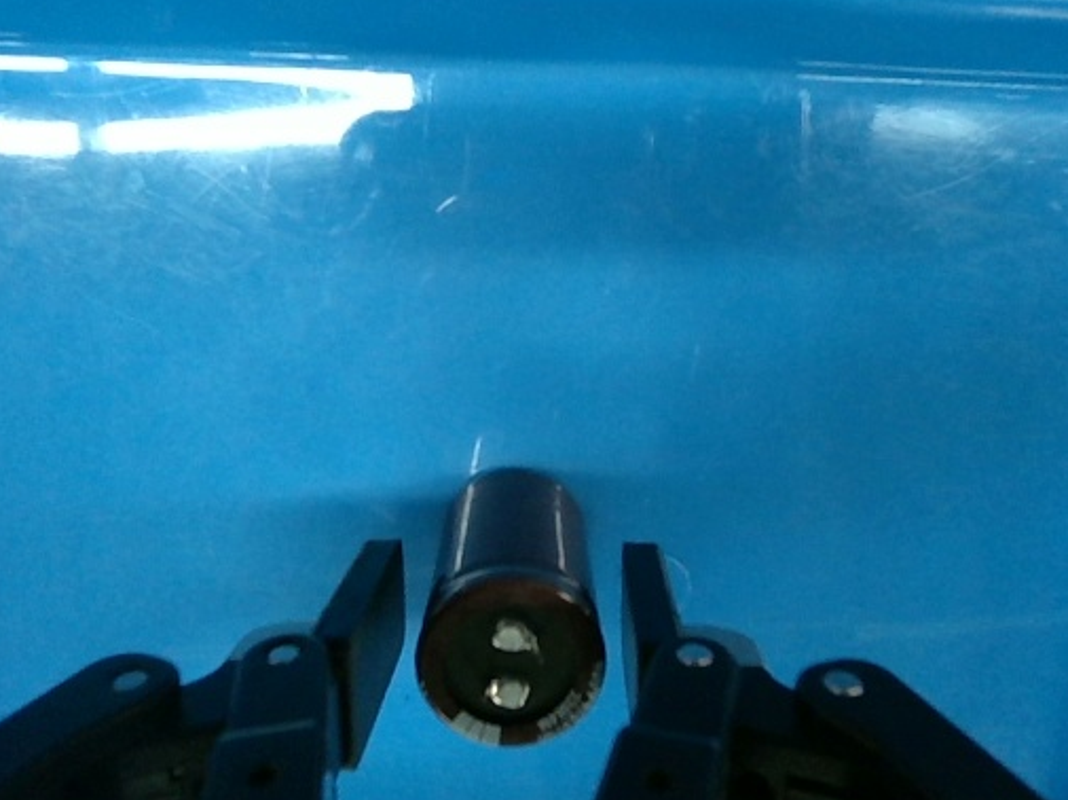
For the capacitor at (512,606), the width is 0.027 metres.
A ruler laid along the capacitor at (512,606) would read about 0.050 metres.
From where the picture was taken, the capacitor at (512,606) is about 0.127 metres away.
